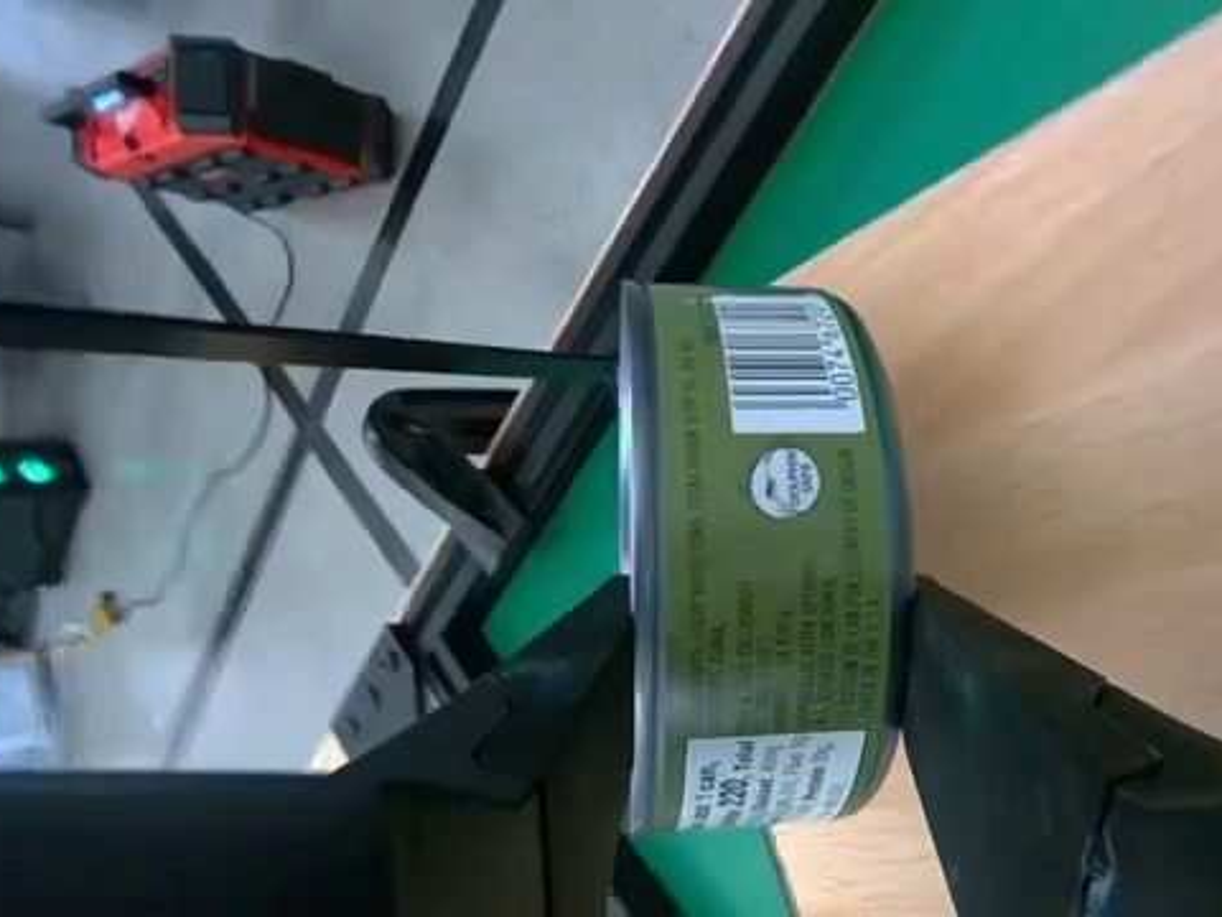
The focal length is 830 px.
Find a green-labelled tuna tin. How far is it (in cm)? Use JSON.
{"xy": [765, 518], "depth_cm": 9.5}
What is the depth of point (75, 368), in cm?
281.7
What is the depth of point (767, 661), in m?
0.095
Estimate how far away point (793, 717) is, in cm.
9.7
